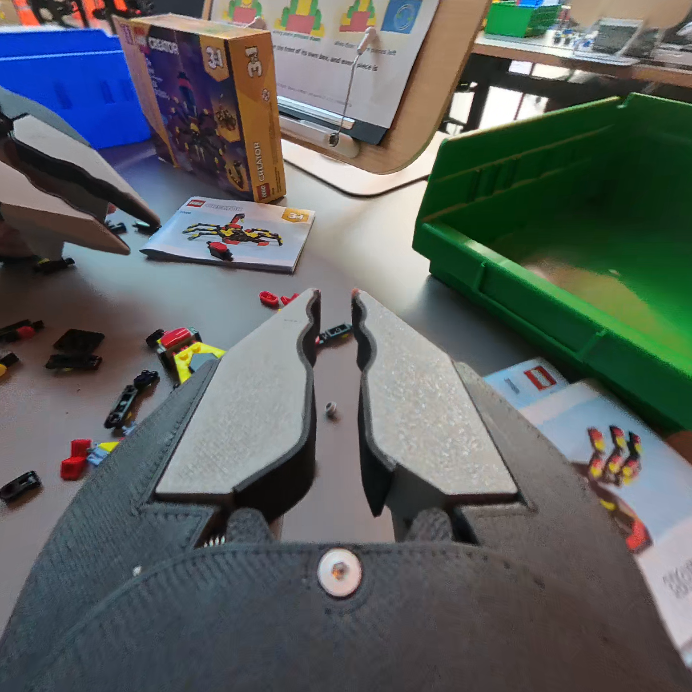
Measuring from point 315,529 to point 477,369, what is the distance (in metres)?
0.137

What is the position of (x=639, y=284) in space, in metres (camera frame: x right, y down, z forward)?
(0.244, -0.052, 0.302)

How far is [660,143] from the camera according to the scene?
13.56 inches

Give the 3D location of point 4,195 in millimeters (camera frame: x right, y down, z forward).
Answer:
(-190, -84, 190)

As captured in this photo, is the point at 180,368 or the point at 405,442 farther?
the point at 180,368

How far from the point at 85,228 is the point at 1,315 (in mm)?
108

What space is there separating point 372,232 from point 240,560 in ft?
1.071

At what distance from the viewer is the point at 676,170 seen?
34.5 cm

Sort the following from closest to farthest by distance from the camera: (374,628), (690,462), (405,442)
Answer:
1. (374,628)
2. (405,442)
3. (690,462)

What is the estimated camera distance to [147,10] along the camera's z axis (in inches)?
125.67

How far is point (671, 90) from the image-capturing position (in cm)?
122.1

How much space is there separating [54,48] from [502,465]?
30.64 inches

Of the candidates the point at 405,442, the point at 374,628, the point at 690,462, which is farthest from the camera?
the point at 690,462

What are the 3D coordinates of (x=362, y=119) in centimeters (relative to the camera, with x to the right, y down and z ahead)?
(1.5, -20.3, 31.1)

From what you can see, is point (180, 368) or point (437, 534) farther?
point (180, 368)

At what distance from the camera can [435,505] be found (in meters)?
0.066

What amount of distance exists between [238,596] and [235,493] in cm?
1.8

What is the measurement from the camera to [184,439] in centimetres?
7.4

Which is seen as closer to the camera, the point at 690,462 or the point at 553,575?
the point at 553,575

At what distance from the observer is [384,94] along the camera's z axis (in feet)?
0.975

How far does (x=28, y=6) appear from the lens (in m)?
4.289

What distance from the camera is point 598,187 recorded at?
1.295ft
